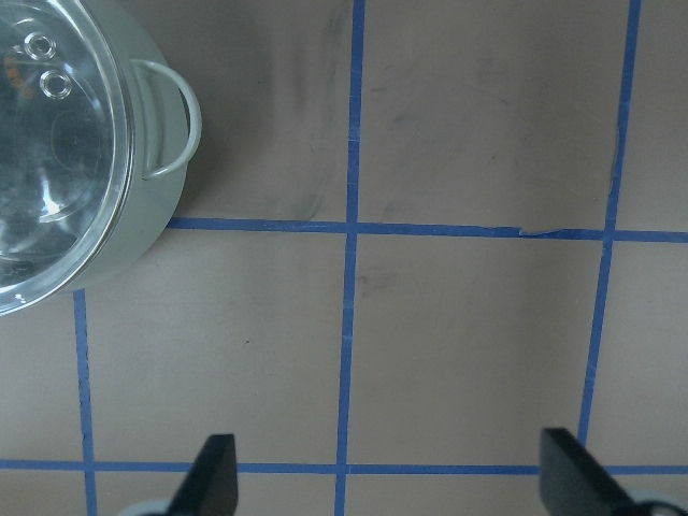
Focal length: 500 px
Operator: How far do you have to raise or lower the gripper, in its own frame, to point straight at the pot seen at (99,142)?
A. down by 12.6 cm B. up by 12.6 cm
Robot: B.
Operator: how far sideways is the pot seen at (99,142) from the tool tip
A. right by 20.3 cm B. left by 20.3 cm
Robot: B.
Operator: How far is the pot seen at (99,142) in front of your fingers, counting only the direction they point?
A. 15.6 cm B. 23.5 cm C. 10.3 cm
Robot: B.
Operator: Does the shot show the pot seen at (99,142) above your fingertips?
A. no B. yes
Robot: B.
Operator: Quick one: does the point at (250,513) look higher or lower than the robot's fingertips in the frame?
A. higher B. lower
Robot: B.
